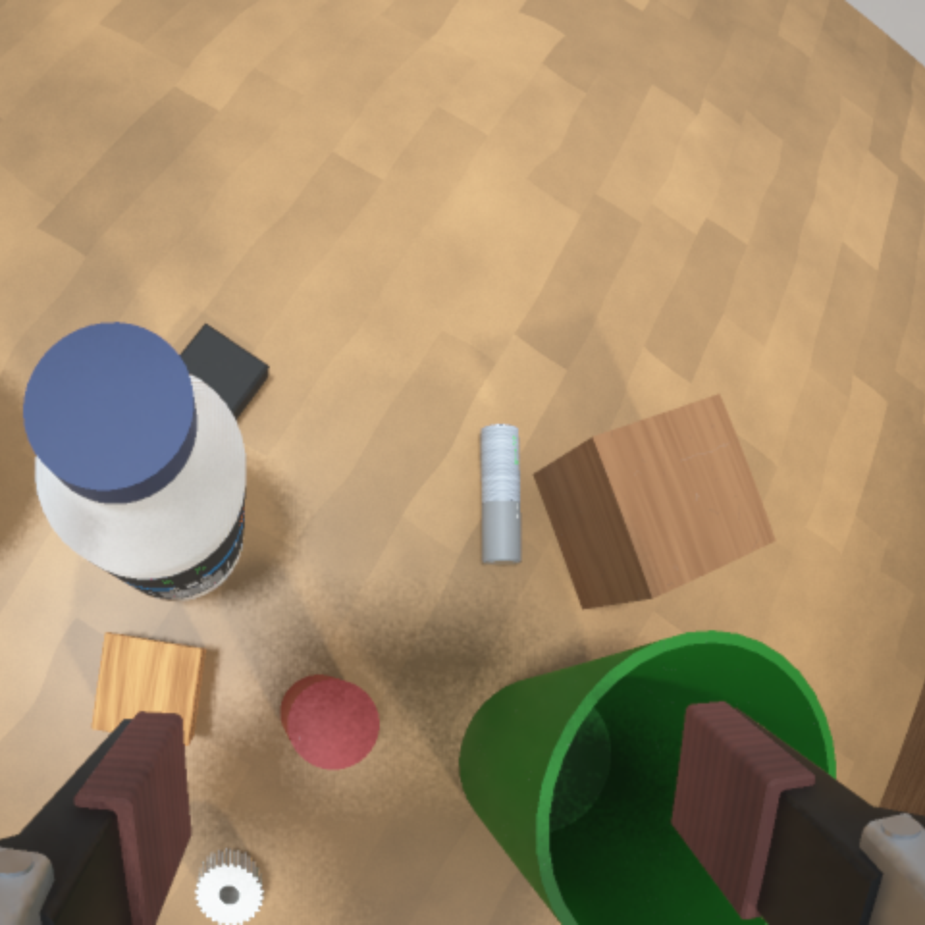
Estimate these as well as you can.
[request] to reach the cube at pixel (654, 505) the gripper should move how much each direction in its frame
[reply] 8.2 centimeters to the right; 2.5 centimeters up; 13.5 centimeters forward
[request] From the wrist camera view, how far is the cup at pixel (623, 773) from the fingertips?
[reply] approx. 18.6 centimeters
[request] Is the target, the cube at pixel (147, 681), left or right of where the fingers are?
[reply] left
